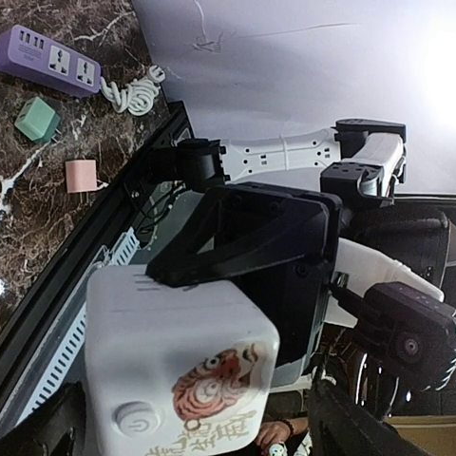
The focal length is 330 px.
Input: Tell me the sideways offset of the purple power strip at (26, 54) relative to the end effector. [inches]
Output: 7.5 inches to the left
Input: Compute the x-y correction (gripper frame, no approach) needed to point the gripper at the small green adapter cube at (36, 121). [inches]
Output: 7.1 inches to the left / 2.6 inches up
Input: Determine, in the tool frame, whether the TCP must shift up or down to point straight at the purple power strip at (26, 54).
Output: up
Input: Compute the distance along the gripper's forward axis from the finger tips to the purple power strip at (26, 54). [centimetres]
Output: 28.5 centimetres
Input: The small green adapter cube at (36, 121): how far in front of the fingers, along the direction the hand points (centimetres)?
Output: 28.6 centimetres
